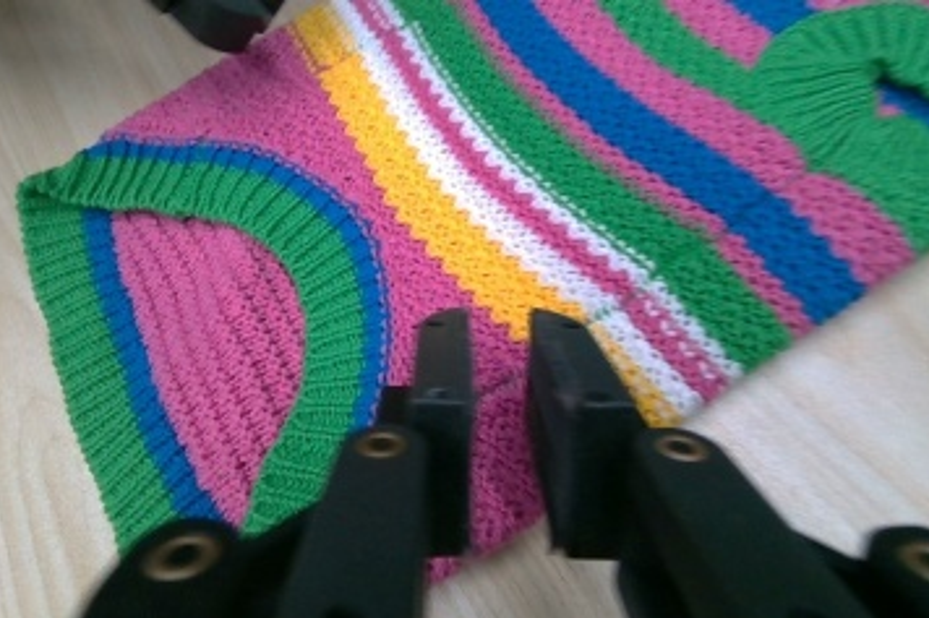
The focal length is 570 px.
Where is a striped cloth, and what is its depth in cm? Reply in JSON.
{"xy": [666, 168], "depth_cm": 13.9}
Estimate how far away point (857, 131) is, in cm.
13.5
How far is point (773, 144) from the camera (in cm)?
13.7
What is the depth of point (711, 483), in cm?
6.1
